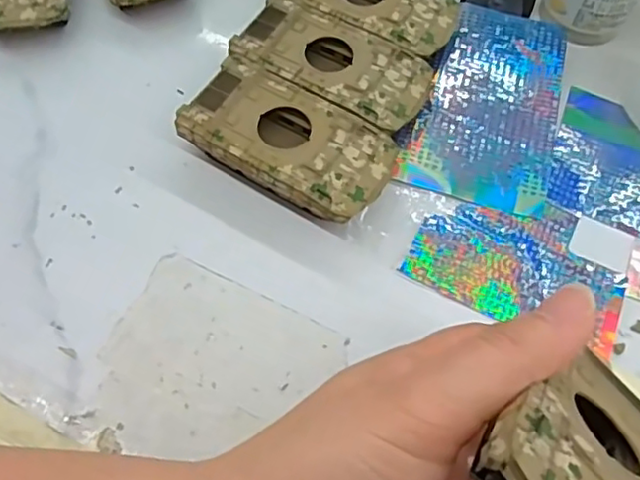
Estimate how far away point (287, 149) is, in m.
0.285
